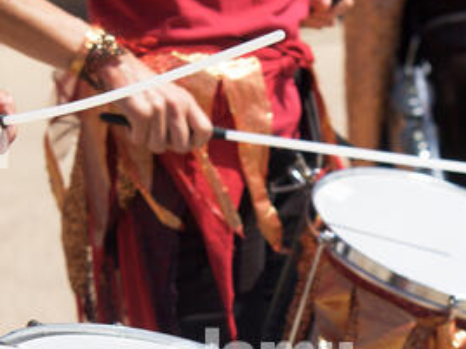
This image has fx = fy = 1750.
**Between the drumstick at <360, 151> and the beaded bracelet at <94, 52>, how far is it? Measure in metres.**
0.30 m.

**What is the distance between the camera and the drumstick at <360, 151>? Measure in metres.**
1.84 m.

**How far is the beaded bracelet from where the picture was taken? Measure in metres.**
1.75 m.

